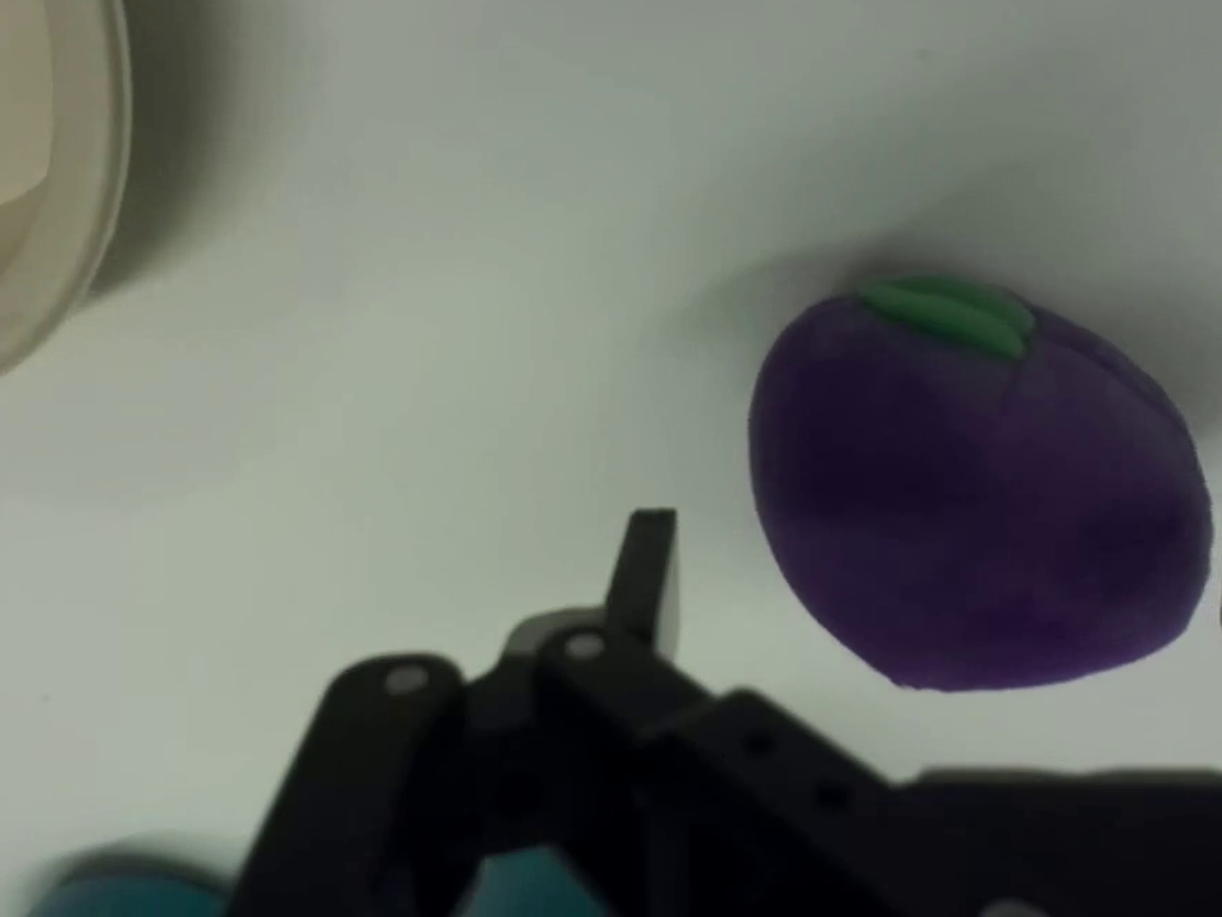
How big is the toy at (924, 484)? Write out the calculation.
Real size ≈ 7.3 cm
Opposite edges: (755, 497), (1199, 464)
Size in the image = √((1199 − 755)² + (497 − 464)²) = 445 px
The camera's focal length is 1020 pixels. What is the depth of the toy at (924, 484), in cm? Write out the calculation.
Depth = focal length × real size / size in the image = 1020 × 7.3 / 445 = 16.7 cm
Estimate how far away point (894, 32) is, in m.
0.188
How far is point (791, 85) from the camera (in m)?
0.195
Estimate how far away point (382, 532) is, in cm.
24.7
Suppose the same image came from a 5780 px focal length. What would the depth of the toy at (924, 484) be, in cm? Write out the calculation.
Depth = focal length × real size / size in the image = 5780 × 7.3 / 445 = 94.8 cm
